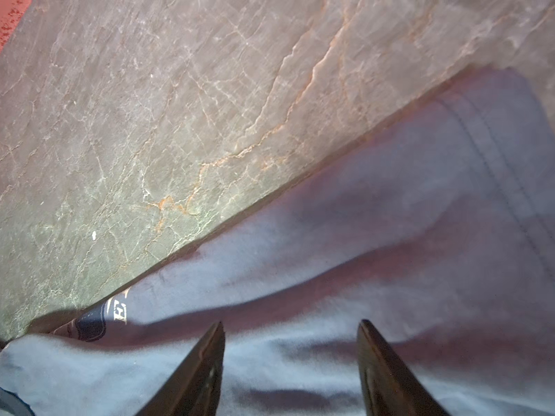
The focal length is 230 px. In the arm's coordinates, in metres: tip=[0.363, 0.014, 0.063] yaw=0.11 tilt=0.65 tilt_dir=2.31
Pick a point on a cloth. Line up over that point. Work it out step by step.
Cloth: at (450, 236)
Going straight down, the gripper lands at: (317, 298)
Error right in the picture ≈ 0.067 m
Error up in the picture ≈ 0.036 m
Picture right, in the arm's axes = (cos(yaw), sin(yaw)) = (cos(0.11), sin(0.11)) = (0.994, 0.110)
Picture up, in the arm's axes = (-sin(yaw), cos(yaw)) = (-0.110, 0.994)
Move = error right * picture right + error up * picture up = 0.067 * (0.994, 0.110) + 0.036 * (-0.110, 0.994) = (0.063, 0.043) m
Goal = tip + move = (0.363, 0.014) + (0.063, 0.043) = (0.426, 0.057) m
Length of the move = sqrt(0.063^2 + 0.043^2) = 0.076 m
Lined up already (within 0.02 m)? 0.076 >= 0.02, so no
